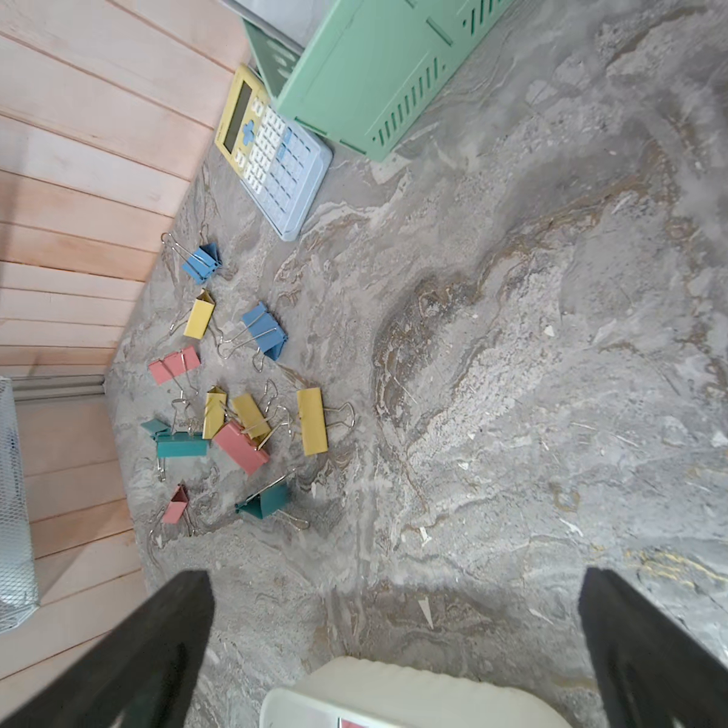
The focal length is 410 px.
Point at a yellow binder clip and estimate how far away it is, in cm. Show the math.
Location: (201, 309)
Opposite edges: (192, 337), (208, 293)
Size in the image = √((208 - 192)² + (337 - 293)²) = 47 px
True size ≈ 5.5 cm
Distance = focal length × true size / size in the image = 410 × 5.5 / 47 = 48.0 cm
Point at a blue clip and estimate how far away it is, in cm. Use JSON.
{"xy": [270, 337], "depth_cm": 37.9}
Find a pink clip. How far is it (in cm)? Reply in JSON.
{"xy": [177, 362], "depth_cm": 48.0}
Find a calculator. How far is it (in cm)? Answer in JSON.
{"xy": [278, 158], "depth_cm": 35.3}
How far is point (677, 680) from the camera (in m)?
0.071
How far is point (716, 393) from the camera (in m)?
0.179
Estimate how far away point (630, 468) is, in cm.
20.2
